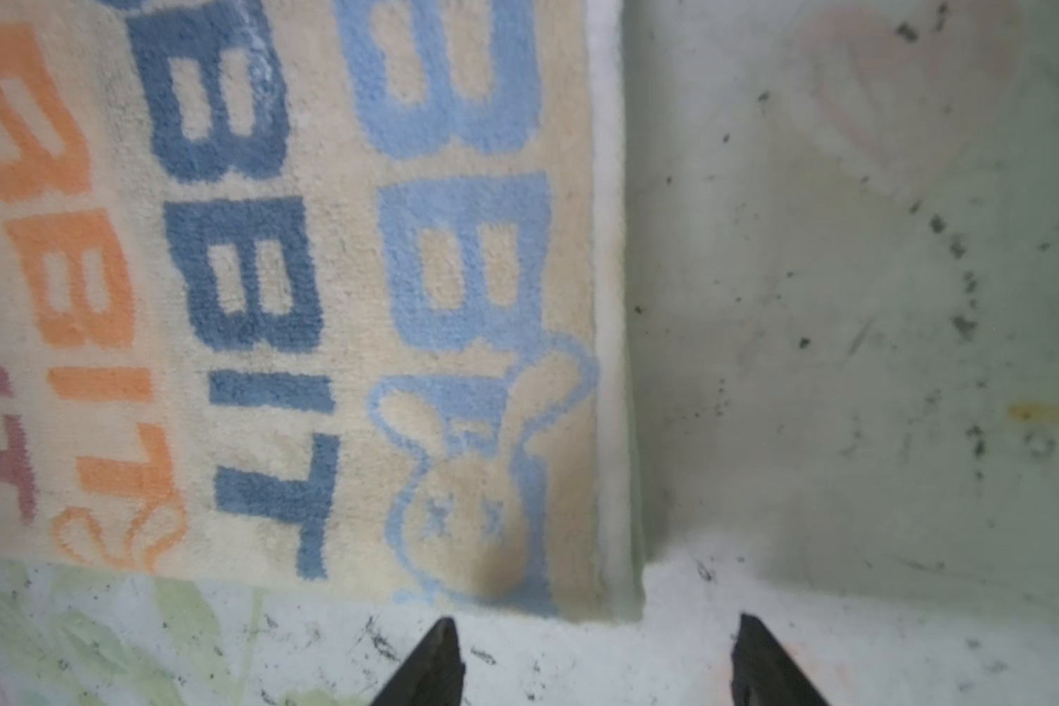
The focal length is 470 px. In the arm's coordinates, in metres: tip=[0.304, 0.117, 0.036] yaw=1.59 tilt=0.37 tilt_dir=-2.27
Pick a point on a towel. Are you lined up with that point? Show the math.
Towel: at (277, 139)
Spot straight below the gripper: (612, 586)
Gap right in the picture ≈ -0.072 m
Gap up in the picture ≈ 0.092 m
Picture right, in the arm's axes = (cos(yaw), sin(yaw)) = (cos(1.59), sin(1.59)) = (-0.019, 1.000)
Picture up, in the arm's axes = (-sin(yaw), cos(yaw)) = (-1.000, -0.019)
Move = gap right * picture right + gap up * picture up = -0.072 * (-0.019, 1.000) + 0.092 * (-1.000, -0.019) = (-0.091, -0.074) m
Goal = tip + move = (0.304, 0.117) + (-0.091, -0.074) = (0.213, 0.043) m
Distance to move = sqrt((-0.091)^2 + (-0.074)^2) = 0.117 m
Lined up (within 0.02 m)? 0.117 >= 0.02, so no
